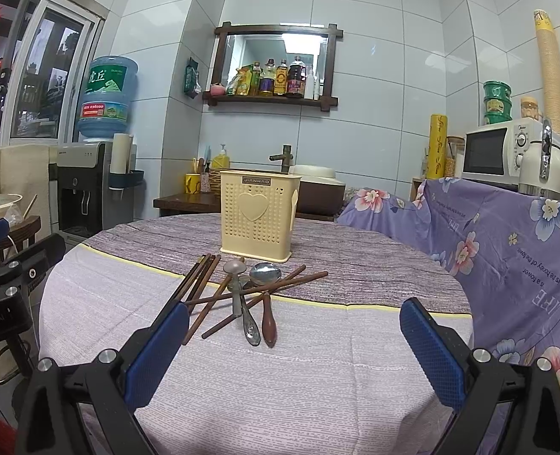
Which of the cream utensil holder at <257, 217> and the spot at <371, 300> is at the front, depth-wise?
The nearer one is the spot at <371, 300>.

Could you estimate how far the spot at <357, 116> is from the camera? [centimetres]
Depth: 133.7 centimetres.

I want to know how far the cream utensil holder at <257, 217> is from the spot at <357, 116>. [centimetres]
I'd say 116.6 centimetres.

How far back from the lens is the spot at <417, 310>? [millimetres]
Its depth is about 92 millimetres.

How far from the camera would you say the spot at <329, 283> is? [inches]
The depth is 15.7 inches.

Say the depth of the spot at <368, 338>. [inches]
Depth: 10.0 inches.

